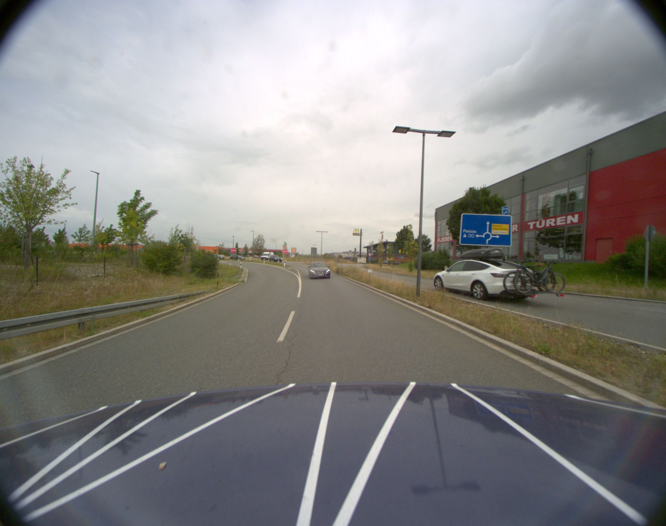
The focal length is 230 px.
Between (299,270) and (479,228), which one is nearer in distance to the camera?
(479,228)

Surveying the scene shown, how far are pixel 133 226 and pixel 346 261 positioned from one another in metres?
51.5

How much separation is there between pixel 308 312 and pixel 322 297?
3.10 metres

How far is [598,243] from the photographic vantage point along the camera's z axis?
804 inches

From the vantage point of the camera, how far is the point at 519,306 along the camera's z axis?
8401 mm

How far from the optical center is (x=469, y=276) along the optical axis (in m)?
9.70

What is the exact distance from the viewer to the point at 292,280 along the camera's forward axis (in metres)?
20.7

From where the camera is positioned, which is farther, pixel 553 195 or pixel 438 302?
pixel 553 195

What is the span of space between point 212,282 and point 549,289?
19.4 metres

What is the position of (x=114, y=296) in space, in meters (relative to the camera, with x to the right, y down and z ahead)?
(-9.13, 1.29, 9.72)

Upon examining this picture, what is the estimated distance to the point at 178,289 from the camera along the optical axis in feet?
44.0

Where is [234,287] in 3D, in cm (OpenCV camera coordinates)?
(-641, 139, 1500)

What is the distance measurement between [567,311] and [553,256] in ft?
75.0

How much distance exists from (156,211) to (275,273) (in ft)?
42.0

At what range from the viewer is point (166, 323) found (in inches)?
268

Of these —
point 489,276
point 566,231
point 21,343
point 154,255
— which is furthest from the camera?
point 566,231

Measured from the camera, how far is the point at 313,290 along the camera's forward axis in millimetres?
13505

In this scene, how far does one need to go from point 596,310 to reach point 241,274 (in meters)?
27.7

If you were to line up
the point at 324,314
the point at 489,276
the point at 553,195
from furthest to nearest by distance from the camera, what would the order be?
the point at 553,195 > the point at 489,276 > the point at 324,314

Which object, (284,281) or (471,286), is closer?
(471,286)

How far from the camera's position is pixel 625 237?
1853cm

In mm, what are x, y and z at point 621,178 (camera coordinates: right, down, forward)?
(23175, -6978, 18855)

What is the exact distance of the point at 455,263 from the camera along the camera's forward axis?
113 feet
